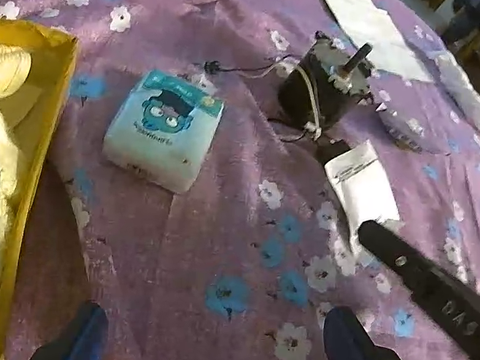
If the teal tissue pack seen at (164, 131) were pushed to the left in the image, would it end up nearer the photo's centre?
No.

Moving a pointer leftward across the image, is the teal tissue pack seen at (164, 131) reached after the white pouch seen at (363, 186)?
Yes.

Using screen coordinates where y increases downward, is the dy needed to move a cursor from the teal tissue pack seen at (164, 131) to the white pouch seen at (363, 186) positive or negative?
Positive.

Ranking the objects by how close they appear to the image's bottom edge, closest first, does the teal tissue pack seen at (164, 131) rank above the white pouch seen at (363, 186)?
No.

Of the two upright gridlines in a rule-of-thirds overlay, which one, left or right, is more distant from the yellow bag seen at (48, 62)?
Right.

